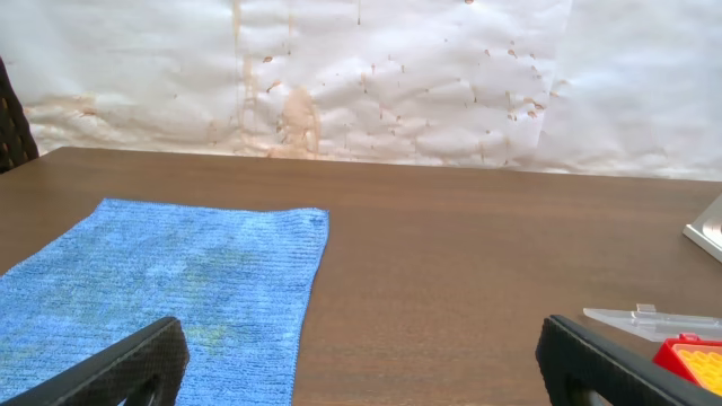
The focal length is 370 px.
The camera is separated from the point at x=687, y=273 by 15.5 in.
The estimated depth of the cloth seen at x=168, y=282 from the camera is 13.7 in.
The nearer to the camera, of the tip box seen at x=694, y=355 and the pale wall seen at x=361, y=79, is the tip box.
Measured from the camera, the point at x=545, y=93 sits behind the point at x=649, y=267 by 6.4 in.
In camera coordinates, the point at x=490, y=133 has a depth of 23.3 in.
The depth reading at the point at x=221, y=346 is 11.4 in.
